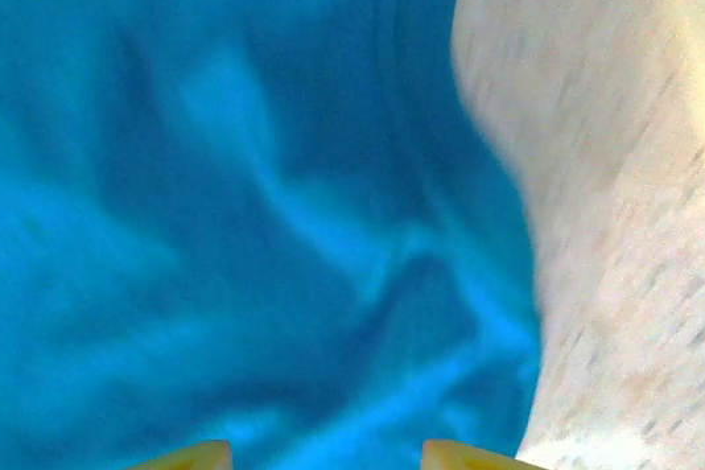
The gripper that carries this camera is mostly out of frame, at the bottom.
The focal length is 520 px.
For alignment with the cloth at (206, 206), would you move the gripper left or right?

Left

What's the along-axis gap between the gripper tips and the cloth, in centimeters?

8.4 centimetres

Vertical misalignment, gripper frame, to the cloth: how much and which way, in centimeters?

2.0 centimetres up

